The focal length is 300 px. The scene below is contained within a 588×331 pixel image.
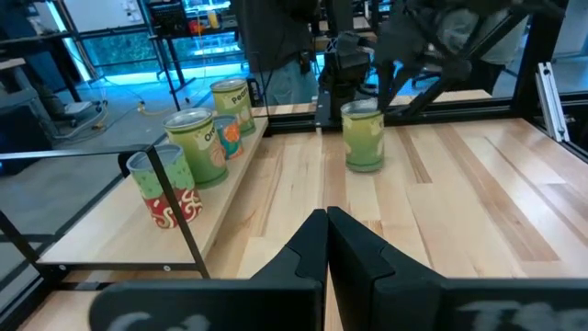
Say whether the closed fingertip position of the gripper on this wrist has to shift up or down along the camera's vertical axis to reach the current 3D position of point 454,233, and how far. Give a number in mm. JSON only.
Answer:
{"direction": "down", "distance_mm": 62}

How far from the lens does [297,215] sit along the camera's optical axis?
1.400ft

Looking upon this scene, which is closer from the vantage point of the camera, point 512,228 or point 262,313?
point 262,313

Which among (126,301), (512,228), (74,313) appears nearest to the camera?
(126,301)

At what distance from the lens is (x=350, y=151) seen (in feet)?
1.64

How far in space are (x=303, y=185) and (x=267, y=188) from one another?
60mm

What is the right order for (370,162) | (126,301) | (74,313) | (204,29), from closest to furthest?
(126,301)
(74,313)
(370,162)
(204,29)

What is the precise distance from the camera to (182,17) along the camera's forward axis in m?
3.34

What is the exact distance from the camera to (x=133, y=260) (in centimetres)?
32.4

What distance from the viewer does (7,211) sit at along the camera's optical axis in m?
2.03

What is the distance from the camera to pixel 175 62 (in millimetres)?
3510

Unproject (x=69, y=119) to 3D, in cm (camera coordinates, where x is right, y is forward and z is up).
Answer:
(-248.8, 322.1, 52.9)

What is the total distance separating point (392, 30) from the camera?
14.60 inches

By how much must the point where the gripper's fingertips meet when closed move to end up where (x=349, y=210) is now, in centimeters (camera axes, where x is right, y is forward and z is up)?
(6.5, 31.6, -4.0)

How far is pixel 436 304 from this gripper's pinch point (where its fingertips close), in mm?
73

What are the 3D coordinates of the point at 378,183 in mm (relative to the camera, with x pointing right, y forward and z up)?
(128, 470, -24)

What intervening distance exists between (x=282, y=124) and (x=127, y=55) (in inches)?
153.00

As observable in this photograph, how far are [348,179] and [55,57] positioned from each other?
14.096 ft

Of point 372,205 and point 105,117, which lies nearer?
point 372,205

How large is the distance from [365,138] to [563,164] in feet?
1.02

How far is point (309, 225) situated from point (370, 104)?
0.43 meters

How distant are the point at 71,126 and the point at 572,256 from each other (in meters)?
4.00

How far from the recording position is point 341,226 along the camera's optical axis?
0.288 feet

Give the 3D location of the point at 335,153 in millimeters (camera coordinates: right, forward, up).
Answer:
(74, 570, 29)

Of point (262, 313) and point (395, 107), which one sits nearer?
point (262, 313)

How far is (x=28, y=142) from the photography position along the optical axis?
8.417ft

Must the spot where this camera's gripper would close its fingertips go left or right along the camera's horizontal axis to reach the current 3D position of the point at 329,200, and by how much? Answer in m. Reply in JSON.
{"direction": "right", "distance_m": 0.039}
